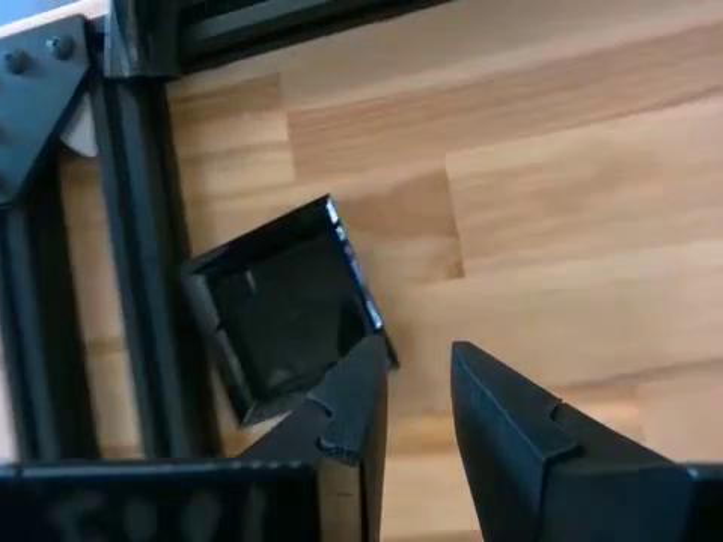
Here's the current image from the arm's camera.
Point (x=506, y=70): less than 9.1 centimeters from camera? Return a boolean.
false
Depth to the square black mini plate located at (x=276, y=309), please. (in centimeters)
17.7 centimeters
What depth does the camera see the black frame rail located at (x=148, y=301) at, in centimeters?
17.7 centimeters
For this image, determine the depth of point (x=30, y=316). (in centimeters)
18.7 centimeters
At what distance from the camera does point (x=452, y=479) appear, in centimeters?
17.0 centimeters
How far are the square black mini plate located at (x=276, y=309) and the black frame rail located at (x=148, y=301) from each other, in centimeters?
4.6 centimeters
